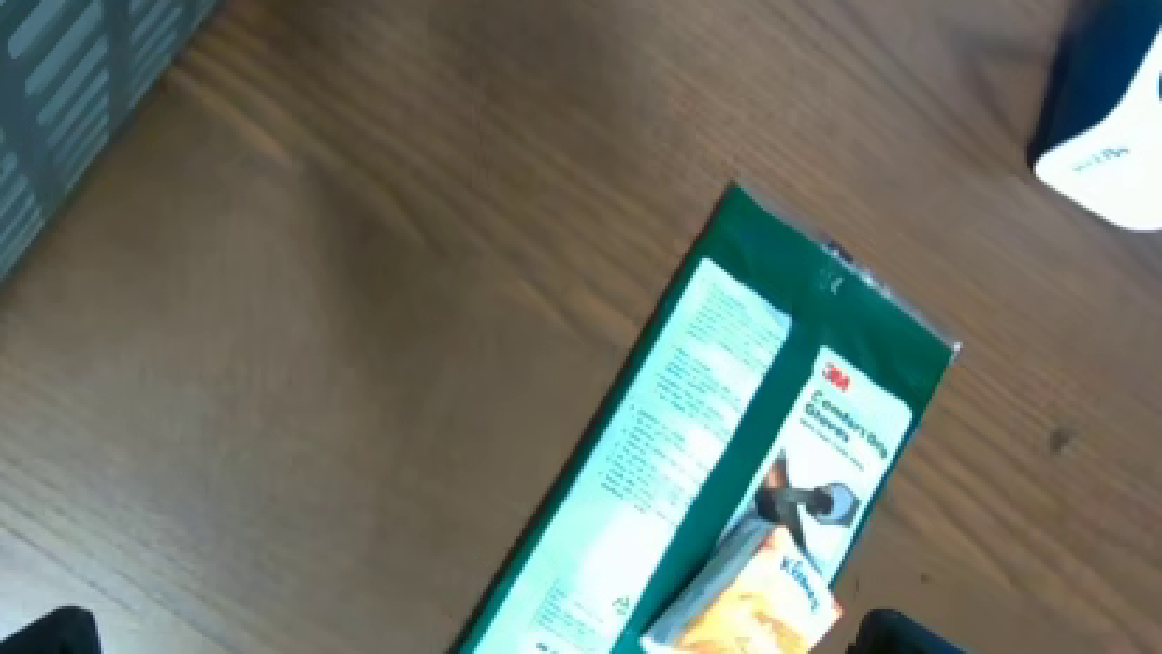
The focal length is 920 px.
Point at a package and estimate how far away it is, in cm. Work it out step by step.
Position in the image: (748, 433)
Edge pixels: (554, 488), (814, 639)
Size in the image = sqrt((814 - 554)^2 + (639 - 488)^2) = 301 px
Actual size: about 12.2 cm
Distance = focal length * actual size / size in the image = 920 * 12.2 / 301 = 37.3 cm
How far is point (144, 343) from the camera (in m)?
0.350
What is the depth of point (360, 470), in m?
0.368
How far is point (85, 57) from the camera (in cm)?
21.7
